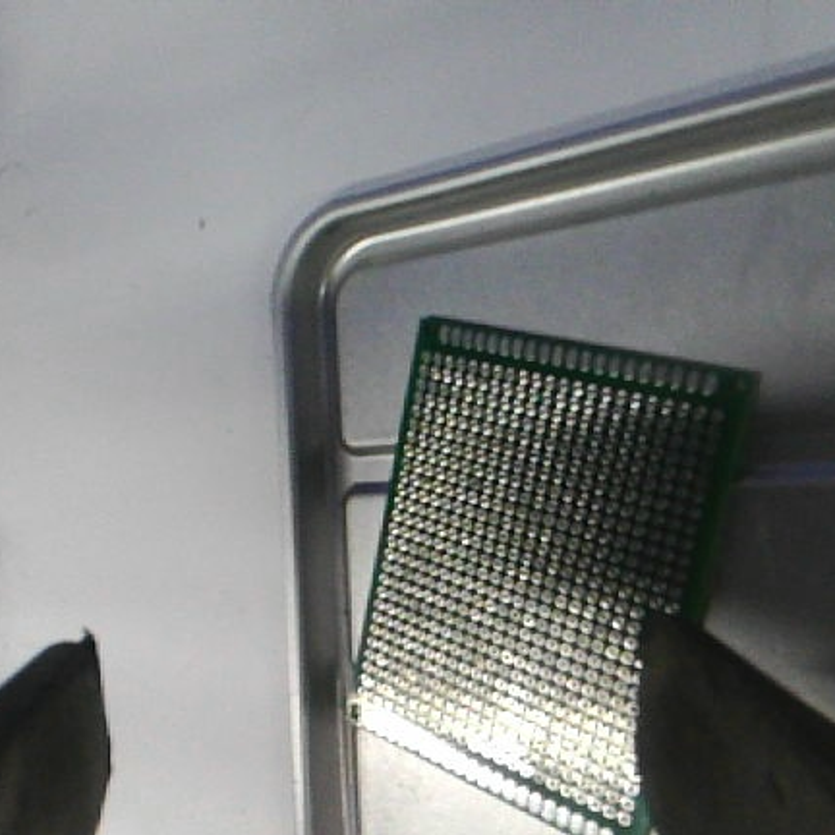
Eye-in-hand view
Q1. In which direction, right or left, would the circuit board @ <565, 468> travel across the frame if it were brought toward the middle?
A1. left

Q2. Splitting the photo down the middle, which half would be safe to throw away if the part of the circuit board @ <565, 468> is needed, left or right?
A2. left

